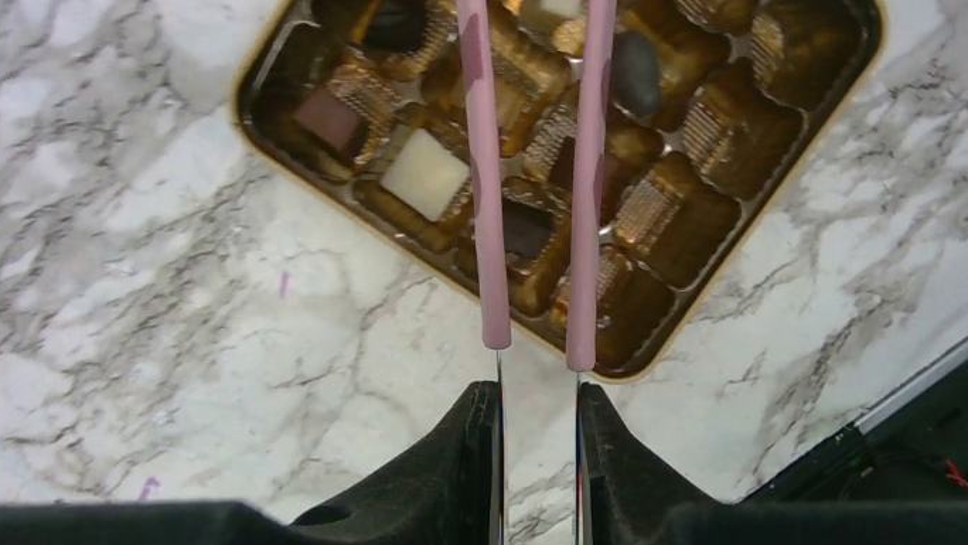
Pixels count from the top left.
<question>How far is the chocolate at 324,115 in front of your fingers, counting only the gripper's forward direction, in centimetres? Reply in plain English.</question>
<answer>Something like 11.7 centimeters.</answer>
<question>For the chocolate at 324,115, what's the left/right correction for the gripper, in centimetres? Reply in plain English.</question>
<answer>That's 8.1 centimeters to the left.</answer>
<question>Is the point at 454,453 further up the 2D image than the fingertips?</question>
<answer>No.</answer>
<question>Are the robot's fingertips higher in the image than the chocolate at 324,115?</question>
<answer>No.</answer>
